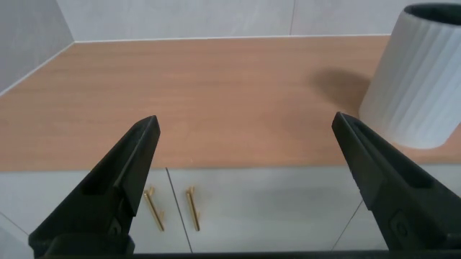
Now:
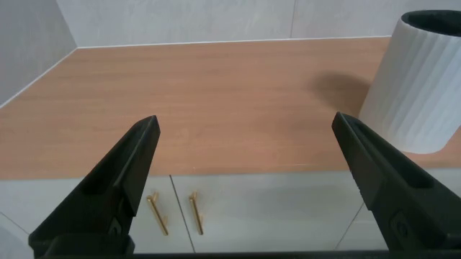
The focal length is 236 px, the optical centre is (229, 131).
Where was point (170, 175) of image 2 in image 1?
[166, 168]
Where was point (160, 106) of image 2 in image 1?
[158, 100]
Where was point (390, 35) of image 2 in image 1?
[389, 33]
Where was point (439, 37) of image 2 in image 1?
[442, 27]
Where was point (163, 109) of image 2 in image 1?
[161, 103]
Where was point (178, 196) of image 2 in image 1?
[175, 190]
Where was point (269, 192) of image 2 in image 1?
[268, 187]
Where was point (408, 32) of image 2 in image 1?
[411, 24]
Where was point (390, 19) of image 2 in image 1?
[389, 17]
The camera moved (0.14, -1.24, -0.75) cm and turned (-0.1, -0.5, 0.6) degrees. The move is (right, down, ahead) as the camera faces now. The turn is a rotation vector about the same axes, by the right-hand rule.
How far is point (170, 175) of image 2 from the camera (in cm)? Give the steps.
Same point in image 1: (166, 168)
Lens distortion: small
Corrected for the turn = (166, 168) rotated by (0.1, 0.5, -0.6) degrees = (169, 168)
Shift in y = 168 - 175 = -7 px, too small to triangulate
Estimated depth: about 39.8 cm
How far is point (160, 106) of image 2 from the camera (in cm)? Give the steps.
Same point in image 1: (158, 100)
Lens distortion: small
Corrected for the turn = (158, 100) rotated by (0.1, 0.5, -0.6) degrees = (160, 100)
Shift in y = 100 - 106 = -6 px, too small to triangulate
Estimated depth: about 55.2 cm
